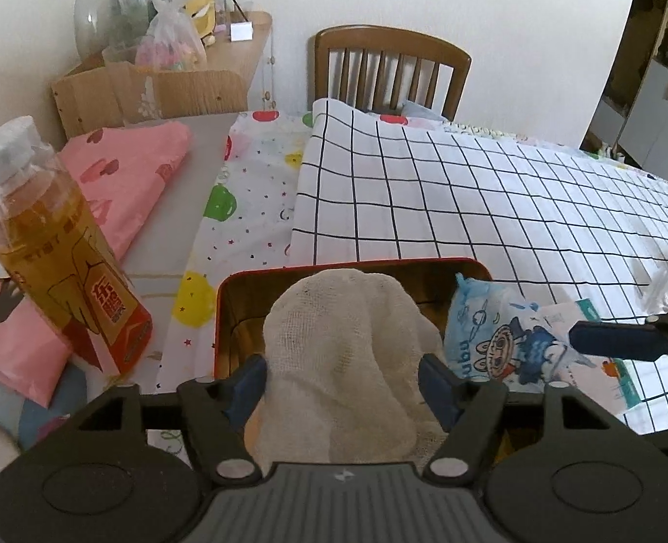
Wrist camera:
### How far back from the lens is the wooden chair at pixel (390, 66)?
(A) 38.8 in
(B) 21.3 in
A

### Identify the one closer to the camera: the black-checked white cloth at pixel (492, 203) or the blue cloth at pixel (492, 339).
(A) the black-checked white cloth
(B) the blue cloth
B

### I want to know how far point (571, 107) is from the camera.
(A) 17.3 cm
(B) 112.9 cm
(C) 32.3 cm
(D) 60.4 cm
B

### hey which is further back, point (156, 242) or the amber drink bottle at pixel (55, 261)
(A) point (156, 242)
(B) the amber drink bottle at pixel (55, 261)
A

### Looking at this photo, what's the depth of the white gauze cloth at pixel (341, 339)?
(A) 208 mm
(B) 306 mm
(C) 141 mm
C

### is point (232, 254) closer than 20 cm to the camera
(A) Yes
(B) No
B

